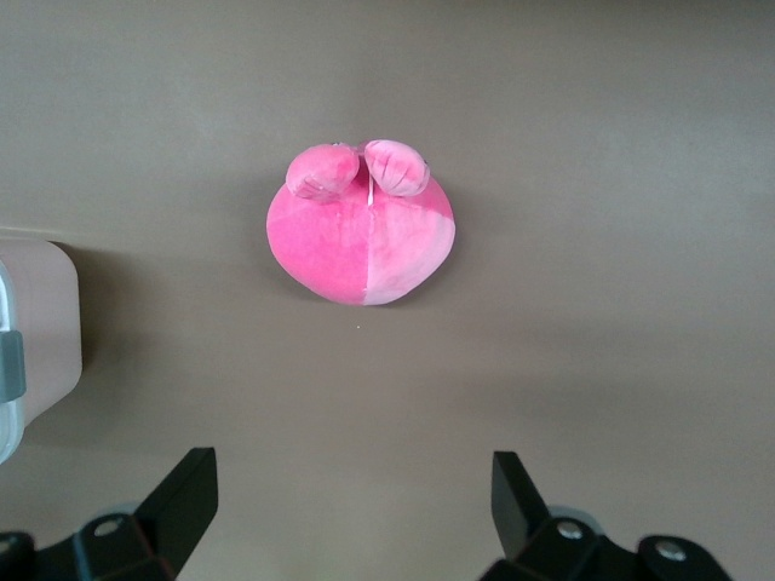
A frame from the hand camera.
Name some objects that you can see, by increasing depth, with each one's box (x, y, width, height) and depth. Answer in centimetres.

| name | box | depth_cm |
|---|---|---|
| pink plush toy | [266, 140, 189, 165] | 40.4 |
| white plastic container | [0, 238, 81, 226] | 46.9 |

